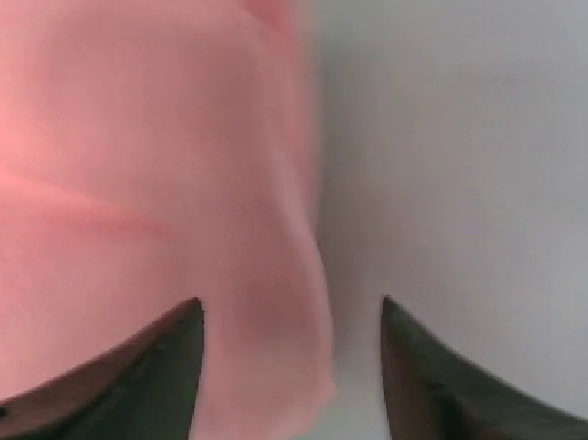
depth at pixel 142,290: 18.0 cm.
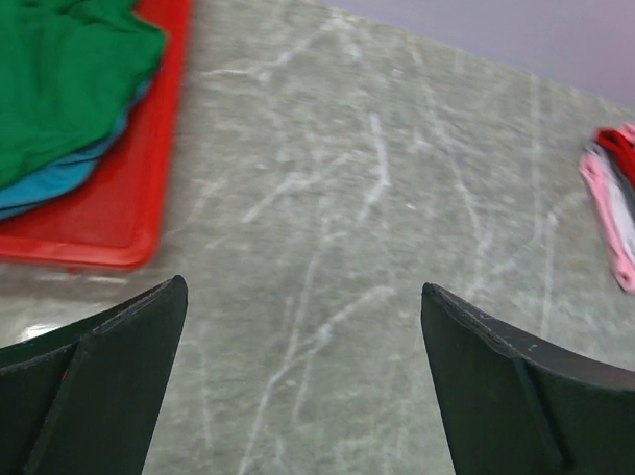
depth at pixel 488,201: 52.5 cm.
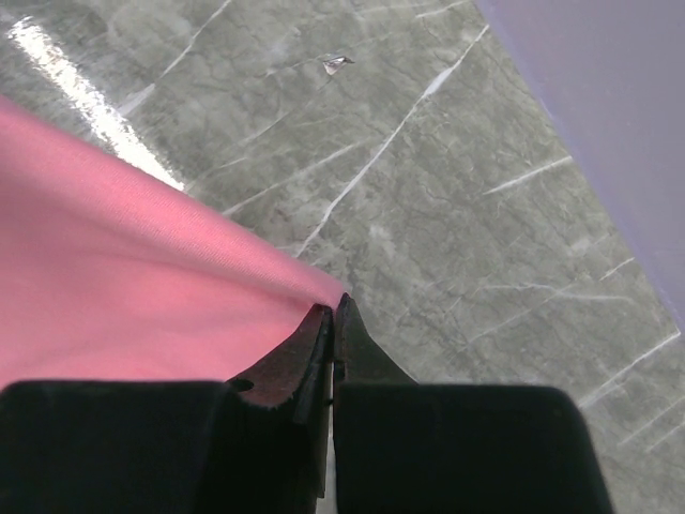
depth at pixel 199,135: 19.1 cm.
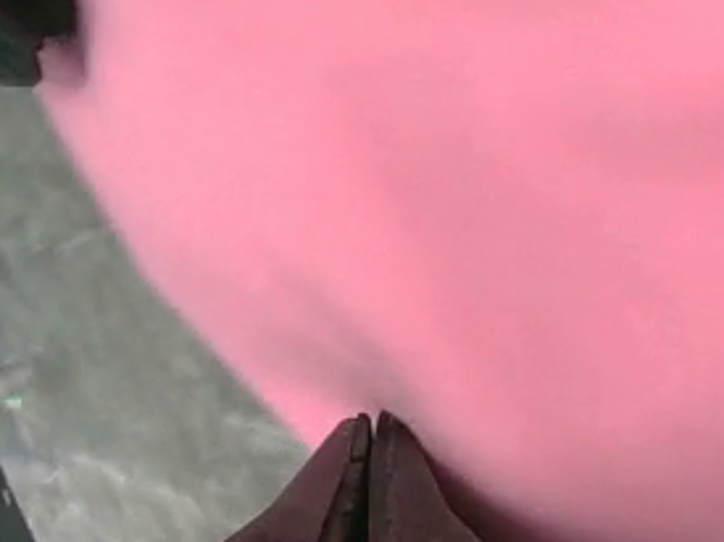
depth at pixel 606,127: 11.6 cm.
